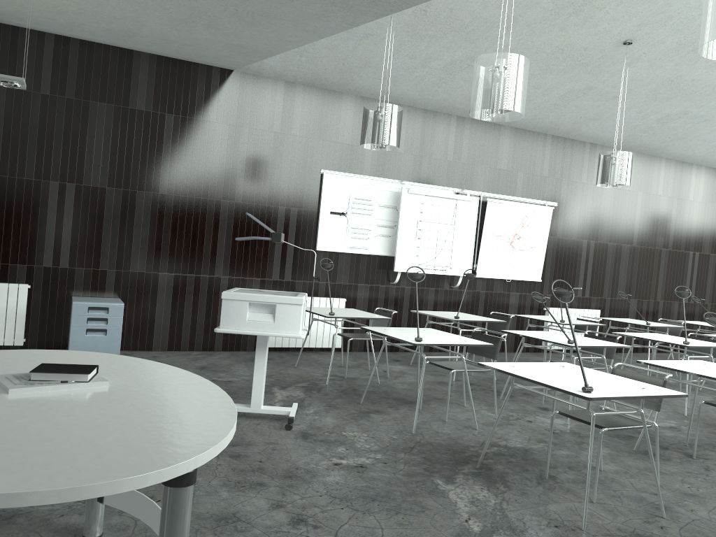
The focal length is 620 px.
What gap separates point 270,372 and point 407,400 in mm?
1535

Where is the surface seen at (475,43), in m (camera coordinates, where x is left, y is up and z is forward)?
(-1.30, 2.50, 6.88)

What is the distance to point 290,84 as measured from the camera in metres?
7.45

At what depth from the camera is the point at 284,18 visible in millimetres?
4170

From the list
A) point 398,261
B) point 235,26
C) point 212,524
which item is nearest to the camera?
point 212,524

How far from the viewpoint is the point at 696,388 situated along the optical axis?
453 cm

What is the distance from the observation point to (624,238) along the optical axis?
9.92 metres

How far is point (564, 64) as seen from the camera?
737cm

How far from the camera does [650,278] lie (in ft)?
33.6

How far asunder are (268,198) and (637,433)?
4615 mm

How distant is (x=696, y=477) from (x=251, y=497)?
284 centimetres

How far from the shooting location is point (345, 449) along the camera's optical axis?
3.97 meters

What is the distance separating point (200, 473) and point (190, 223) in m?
4.10

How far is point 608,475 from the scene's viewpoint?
3864 mm

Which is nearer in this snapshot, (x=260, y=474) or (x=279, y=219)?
(x=260, y=474)

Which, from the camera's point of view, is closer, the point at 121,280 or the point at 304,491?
the point at 304,491

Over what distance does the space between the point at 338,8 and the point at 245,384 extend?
336 cm

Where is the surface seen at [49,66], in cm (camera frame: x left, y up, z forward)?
(316, 207, 634)

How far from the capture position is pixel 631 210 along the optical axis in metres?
9.95

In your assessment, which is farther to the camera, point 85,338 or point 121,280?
point 121,280

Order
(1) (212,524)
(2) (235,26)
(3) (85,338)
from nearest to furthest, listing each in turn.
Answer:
(1) (212,524) < (2) (235,26) < (3) (85,338)

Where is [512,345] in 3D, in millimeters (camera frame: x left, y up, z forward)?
(-2271, -1123, 9092)

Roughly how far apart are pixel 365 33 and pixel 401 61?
2.25 ft
